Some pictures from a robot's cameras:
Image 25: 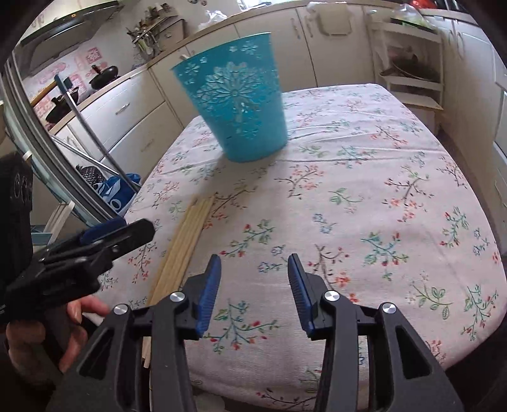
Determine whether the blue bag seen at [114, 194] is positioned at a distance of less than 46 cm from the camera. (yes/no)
No.
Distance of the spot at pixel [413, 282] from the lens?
The z-distance from the camera to the spot at pixel [413, 282] is 10.1 cm.
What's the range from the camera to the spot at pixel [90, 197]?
In camera coordinates, the spot at pixel [90, 197] has a depth of 45.0 cm.
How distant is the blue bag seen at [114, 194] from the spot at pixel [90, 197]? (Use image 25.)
The spot at pixel [90, 197] and the blue bag seen at [114, 194] sit about 14.8 cm from each other.
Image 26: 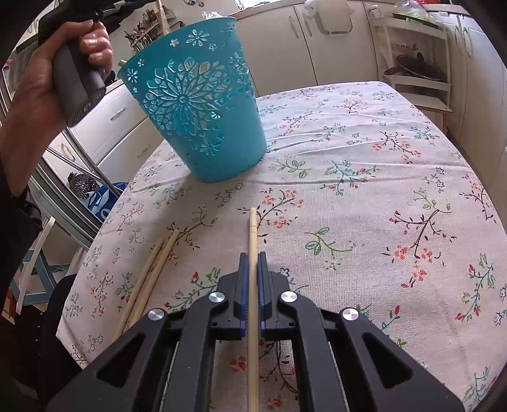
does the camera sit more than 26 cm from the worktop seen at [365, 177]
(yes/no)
No.
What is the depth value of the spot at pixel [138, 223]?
The spot at pixel [138, 223] appears at a camera distance of 21.5 cm.
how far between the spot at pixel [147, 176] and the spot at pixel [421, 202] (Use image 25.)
A string stretched from the spot at pixel [147, 176] to the spot at pixel [421, 202] would measure 142.7 cm.
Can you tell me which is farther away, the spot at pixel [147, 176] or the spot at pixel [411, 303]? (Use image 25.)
For the spot at pixel [147, 176] versus the spot at pixel [411, 303], the deeper object is the spot at pixel [147, 176].
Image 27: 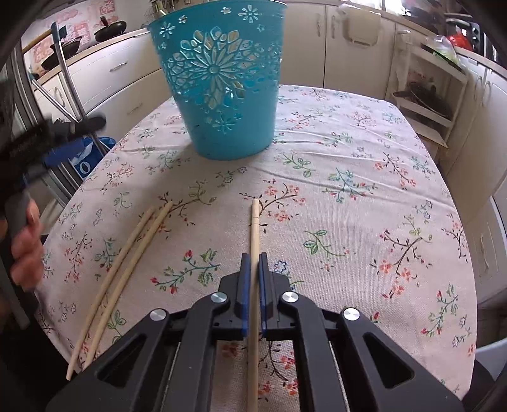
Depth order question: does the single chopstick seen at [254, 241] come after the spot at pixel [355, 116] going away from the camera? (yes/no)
No.
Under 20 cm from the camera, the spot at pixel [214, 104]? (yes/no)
Yes.
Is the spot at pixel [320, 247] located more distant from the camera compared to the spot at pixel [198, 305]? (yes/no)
Yes.
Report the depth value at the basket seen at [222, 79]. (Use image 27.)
From the lens, the basket seen at [222, 79] is about 12.7 cm away.
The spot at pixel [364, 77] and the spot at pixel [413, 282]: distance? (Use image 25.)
Between the spot at pixel [364, 77] and the spot at pixel [413, 282], the distance is 121.4 cm.
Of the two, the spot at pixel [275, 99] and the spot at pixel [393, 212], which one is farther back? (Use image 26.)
Given the spot at pixel [275, 99] and the spot at pixel [393, 212], the farther one from the lens is the spot at pixel [275, 99].
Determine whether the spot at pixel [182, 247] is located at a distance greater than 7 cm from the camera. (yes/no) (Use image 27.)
Yes.
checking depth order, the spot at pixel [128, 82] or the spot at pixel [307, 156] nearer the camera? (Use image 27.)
Looking at the spot at pixel [128, 82] and the spot at pixel [307, 156], what sits nearer the lens is the spot at pixel [307, 156].
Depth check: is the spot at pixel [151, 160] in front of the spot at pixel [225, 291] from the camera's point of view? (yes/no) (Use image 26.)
No.
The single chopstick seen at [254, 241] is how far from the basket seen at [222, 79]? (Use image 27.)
The vector from the basket seen at [222, 79] to the single chopstick seen at [254, 241] has a length of 12.9 cm.
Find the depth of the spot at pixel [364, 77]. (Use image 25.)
Judging by eye, the spot at pixel [364, 77] is 80.0 cm from the camera.
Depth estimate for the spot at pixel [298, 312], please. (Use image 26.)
The spot at pixel [298, 312] sits 6.9 cm from the camera.
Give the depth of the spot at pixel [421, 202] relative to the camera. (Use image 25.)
From the lens, the spot at pixel [421, 202] is about 13.6 cm away.
